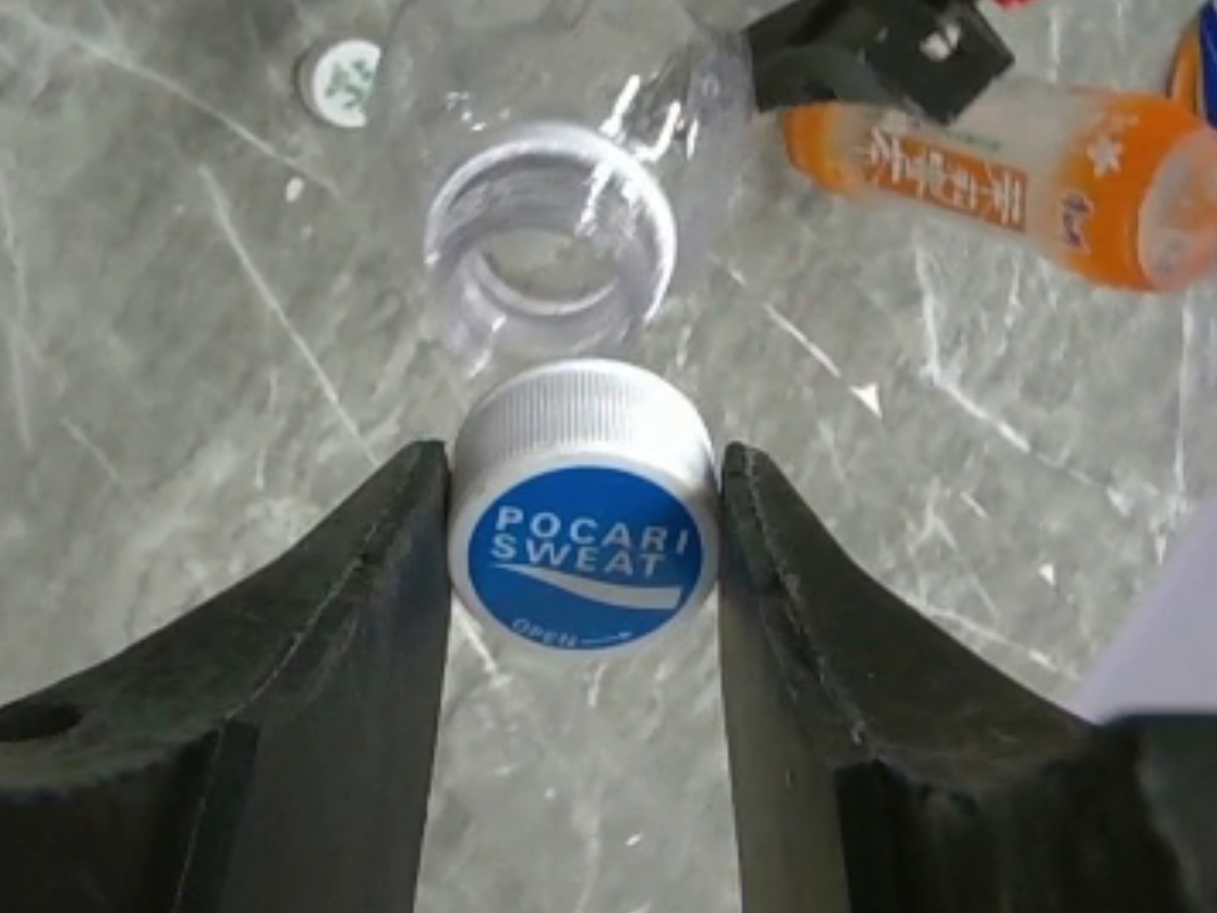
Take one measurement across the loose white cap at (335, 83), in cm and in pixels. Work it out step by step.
True size ≈ 2.8 cm
Edge pixels: (335, 42), (335, 128)
Size in pixels = 128 - 42 = 86 px
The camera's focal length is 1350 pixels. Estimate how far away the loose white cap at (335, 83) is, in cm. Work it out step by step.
Distance from the camera = focal length * true size / size in pixels = 1350 * 2.8 / 86 = 44.0 cm
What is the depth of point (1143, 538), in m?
0.784
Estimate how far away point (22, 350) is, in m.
0.424
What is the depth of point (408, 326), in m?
0.494
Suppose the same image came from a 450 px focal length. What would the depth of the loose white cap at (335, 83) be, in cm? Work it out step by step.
Distance from the camera = focal length * true size / size in pixels = 450 * 2.8 / 86 = 14.7 cm
